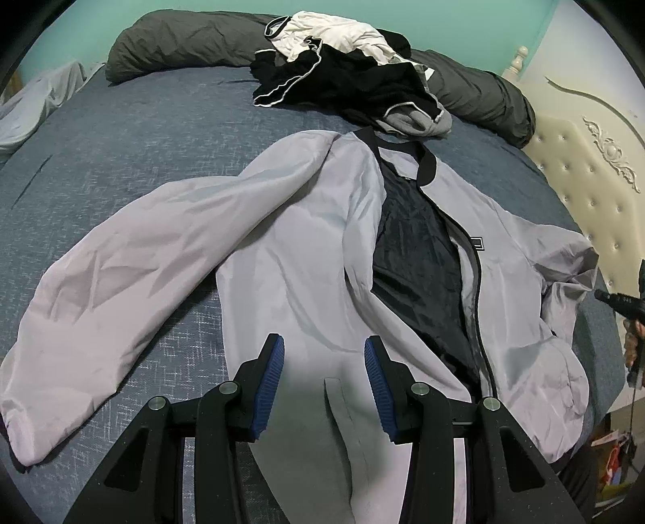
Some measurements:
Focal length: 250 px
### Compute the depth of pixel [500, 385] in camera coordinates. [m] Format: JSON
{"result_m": 0.206}

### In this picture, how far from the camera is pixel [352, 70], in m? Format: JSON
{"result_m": 0.394}

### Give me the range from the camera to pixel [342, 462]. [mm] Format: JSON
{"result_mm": 142}

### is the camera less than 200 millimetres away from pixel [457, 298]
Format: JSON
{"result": false}

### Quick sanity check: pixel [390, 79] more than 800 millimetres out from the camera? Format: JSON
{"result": false}

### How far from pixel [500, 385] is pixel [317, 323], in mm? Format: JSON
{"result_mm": 221}

